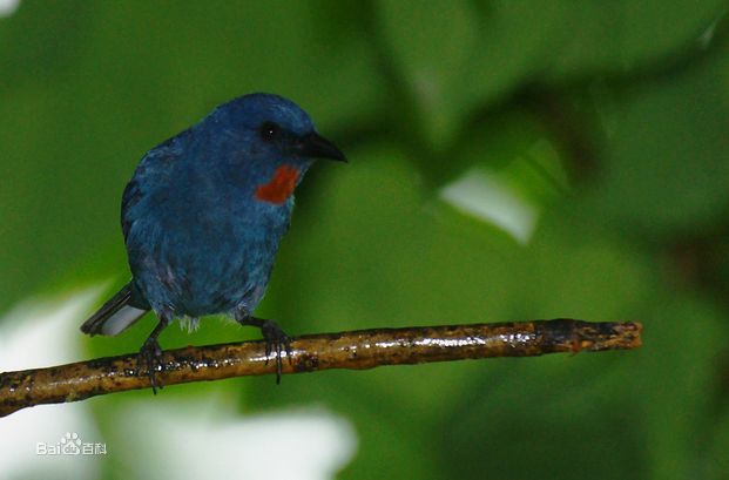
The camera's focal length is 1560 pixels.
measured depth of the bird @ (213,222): 41.6 cm
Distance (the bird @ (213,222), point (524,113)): 8.8 cm
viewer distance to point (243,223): 41.9 cm
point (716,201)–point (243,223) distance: 12.7 cm
